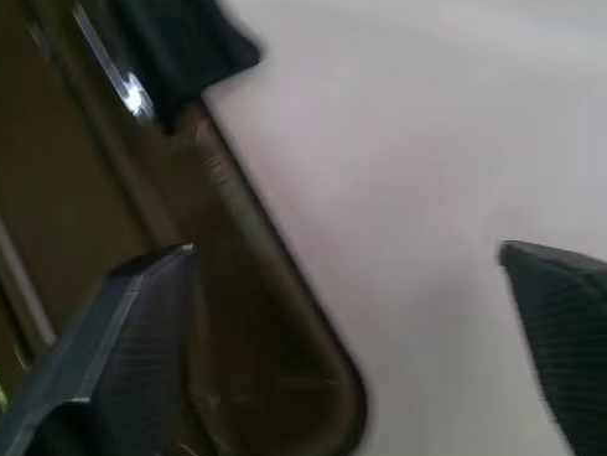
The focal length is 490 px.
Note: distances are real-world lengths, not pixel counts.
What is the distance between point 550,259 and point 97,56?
0.117 m

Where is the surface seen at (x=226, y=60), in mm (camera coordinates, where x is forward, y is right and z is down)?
(129, -21, -45)

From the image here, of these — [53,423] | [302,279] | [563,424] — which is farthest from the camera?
[302,279]

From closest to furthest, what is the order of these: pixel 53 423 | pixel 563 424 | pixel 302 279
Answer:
pixel 53 423 → pixel 563 424 → pixel 302 279

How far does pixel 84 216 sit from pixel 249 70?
0.057m

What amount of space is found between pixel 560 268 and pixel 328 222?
5.1 centimetres

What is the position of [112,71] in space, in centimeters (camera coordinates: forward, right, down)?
(12.6, -5.0, -4.1)

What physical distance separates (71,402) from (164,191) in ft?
0.232

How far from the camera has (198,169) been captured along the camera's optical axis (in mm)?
121

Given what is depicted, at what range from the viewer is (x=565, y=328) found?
0.260ft

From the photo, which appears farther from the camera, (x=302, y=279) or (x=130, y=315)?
(x=302, y=279)

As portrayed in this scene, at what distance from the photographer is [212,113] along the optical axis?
0.410 feet

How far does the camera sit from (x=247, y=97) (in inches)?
5.02

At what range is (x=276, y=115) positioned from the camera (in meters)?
0.127

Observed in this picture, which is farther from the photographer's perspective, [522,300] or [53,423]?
[522,300]

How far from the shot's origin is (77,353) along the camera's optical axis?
0.059 m

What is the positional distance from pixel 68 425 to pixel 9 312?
66 mm

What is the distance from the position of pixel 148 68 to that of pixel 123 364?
0.287ft

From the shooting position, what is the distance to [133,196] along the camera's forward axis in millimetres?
117

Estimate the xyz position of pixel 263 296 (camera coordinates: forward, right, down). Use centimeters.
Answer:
(11.1, -0.9, 1.6)

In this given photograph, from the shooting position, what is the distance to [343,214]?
0.118m

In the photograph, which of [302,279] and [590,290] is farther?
[302,279]

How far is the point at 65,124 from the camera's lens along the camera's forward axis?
0.395ft
